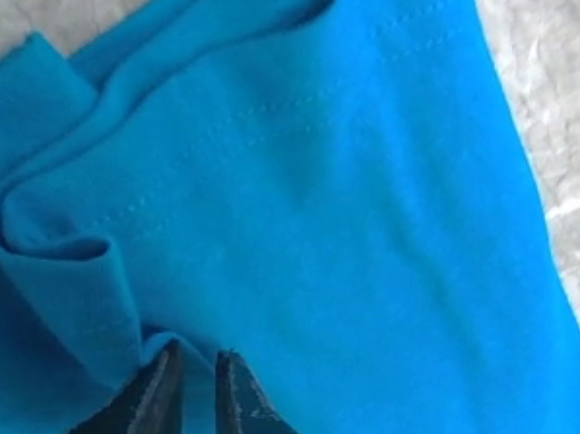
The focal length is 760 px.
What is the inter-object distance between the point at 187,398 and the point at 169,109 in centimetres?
6.4

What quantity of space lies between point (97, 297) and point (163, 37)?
0.156 ft

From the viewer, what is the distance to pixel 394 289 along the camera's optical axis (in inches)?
7.07

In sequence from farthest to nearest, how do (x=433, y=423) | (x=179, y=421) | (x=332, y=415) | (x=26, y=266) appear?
(x=433, y=423) → (x=332, y=415) → (x=179, y=421) → (x=26, y=266)

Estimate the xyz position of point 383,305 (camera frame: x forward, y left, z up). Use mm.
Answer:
(180, -22, -21)

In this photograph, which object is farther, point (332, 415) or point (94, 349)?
point (332, 415)

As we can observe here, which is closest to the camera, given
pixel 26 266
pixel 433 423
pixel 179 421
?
pixel 26 266

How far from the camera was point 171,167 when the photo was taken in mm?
139

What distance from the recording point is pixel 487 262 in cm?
18.9

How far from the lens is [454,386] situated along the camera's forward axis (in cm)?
20.3

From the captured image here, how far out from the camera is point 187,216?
144mm

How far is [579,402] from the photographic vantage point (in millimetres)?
232

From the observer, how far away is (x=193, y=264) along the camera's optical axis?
0.486 ft

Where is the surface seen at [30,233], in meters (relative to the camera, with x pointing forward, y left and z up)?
(0.128, 0.045, -0.003)

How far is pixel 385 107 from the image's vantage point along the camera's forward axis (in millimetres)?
158

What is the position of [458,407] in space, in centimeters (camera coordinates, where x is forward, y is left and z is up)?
(20.8, -4.6, -5.2)

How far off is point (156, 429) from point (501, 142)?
10.6cm

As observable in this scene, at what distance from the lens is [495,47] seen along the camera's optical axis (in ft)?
0.59

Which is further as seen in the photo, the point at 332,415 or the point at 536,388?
the point at 536,388

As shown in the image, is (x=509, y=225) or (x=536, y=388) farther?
(x=536, y=388)

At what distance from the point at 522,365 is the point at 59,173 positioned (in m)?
0.14

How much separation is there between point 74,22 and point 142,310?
0.06 metres
